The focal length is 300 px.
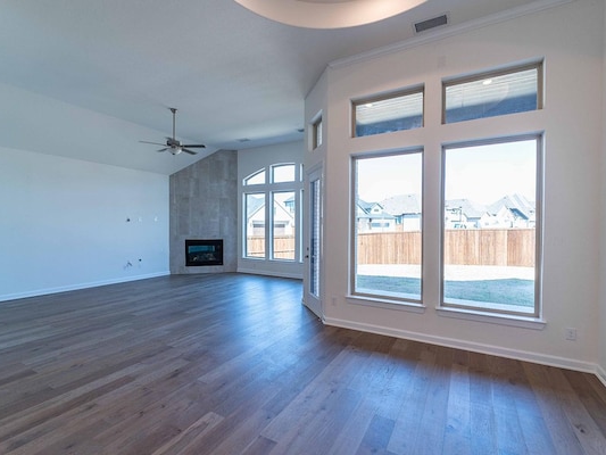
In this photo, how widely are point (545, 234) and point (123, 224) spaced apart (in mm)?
8145

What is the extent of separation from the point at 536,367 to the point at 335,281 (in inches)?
87.2

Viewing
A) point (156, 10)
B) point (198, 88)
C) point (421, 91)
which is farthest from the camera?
point (198, 88)

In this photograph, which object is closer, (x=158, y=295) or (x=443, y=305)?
(x=443, y=305)

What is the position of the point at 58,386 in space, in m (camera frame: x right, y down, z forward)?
(-2.07, 1.34, 2.47)

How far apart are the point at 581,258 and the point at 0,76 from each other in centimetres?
742

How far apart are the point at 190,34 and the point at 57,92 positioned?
9.72ft

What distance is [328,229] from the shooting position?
4.12m

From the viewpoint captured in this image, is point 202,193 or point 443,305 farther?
point 202,193

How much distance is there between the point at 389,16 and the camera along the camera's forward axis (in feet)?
10.3

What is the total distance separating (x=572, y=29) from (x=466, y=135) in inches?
47.9

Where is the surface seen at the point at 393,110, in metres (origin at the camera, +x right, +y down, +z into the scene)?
(1.14, -1.47, 3.77)

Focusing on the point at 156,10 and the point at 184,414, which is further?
the point at 156,10

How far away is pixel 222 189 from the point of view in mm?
8941

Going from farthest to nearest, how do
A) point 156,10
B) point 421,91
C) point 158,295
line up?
point 158,295
point 421,91
point 156,10

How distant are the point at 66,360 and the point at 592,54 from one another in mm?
5820

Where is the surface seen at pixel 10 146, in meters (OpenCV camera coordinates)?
(-5.37, -1.49, 5.36)

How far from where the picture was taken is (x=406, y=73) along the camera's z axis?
3.56 m

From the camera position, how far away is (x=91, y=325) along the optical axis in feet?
13.1

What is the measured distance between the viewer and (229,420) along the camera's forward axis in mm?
2061

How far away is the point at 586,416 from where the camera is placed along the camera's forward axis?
2157mm

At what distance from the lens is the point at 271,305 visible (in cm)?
511

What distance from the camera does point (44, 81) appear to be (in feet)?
14.1
